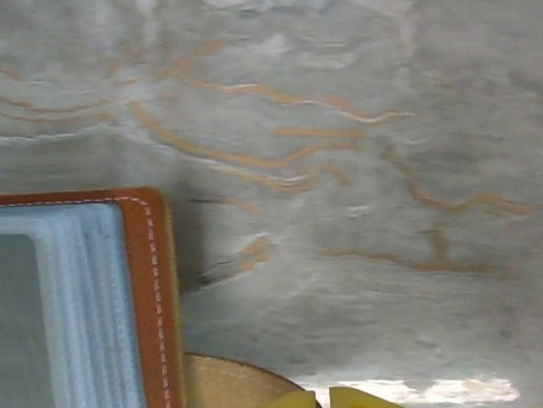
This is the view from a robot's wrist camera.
Now find how far the point at column 538, row 407 is from the point at column 17, row 15. (in inches) Tell me briefly.
Answer: Straight line: 7 in.
Tell me the distance between the camera and the point at column 423, row 122. (in inches) Answer in a sentence.
Answer: It's roughly 4 in from the lens.
depth of the point at column 538, row 407
(in inches) Tell me briefly.
Answer: Depth: 4 in.
Distance of the point at column 91, row 50 relative to the point at column 122, row 389 in inches? Tell me briefly.
Answer: Best guess: 3 in.
